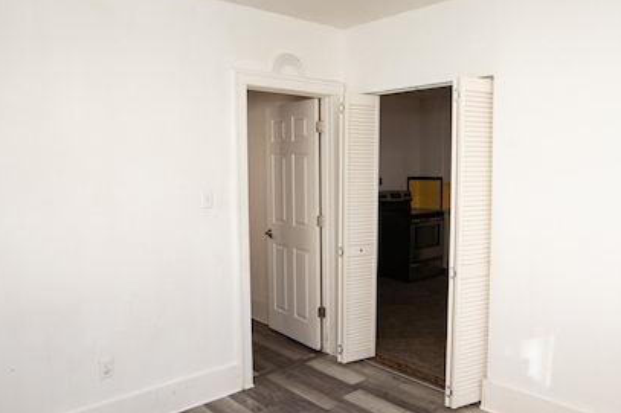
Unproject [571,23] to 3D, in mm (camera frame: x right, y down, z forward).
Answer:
(1359, -948, 2741)

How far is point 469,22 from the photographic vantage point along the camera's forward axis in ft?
10.5

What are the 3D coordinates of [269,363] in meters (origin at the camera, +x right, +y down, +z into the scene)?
(-0.31, 1.20, 3.97)

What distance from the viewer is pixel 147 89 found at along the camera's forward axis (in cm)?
311

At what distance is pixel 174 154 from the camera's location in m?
3.23

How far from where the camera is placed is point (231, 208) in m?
3.48

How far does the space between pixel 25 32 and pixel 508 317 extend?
9.85ft

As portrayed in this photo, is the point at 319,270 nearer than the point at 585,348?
No

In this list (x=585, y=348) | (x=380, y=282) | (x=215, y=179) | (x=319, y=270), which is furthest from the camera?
(x=380, y=282)

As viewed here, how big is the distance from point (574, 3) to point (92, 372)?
3.25m

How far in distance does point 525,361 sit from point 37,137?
2.92m

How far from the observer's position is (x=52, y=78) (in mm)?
2788

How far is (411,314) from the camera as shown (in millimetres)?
5175

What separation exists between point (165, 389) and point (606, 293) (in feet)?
8.43

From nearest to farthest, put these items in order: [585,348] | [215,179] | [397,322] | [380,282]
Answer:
[585,348] < [215,179] < [397,322] < [380,282]

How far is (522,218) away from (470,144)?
528mm

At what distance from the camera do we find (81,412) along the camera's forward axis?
2877 mm

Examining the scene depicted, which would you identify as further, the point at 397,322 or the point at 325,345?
the point at 397,322

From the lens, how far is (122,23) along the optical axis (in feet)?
9.90

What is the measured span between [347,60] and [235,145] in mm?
1198

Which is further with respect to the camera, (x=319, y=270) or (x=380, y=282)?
(x=380, y=282)

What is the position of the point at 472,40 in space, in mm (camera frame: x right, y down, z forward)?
(978, -996, 3196)

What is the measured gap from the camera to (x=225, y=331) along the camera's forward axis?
3471mm
